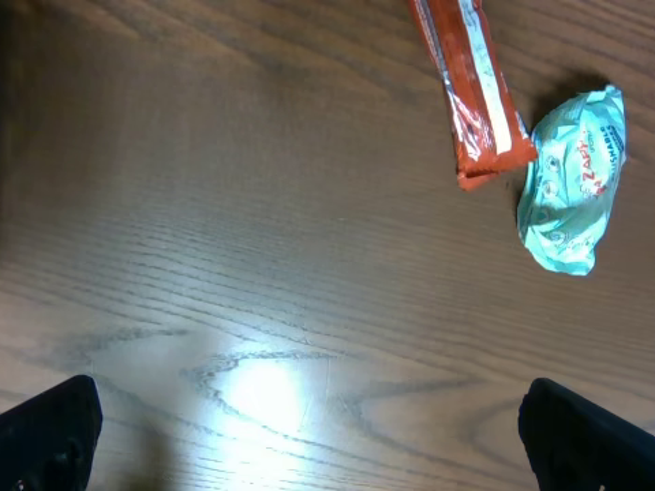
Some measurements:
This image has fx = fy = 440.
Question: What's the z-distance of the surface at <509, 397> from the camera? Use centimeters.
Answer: 35.3 centimeters

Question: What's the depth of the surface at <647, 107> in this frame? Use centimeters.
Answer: 31.7 centimeters

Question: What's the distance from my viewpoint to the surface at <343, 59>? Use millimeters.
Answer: 284 millimeters

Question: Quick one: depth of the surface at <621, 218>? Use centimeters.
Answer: 33.2 centimeters

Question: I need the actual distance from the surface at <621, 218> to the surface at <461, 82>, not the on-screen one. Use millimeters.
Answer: 168 millimeters

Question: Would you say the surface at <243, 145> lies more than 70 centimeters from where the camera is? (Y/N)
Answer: N

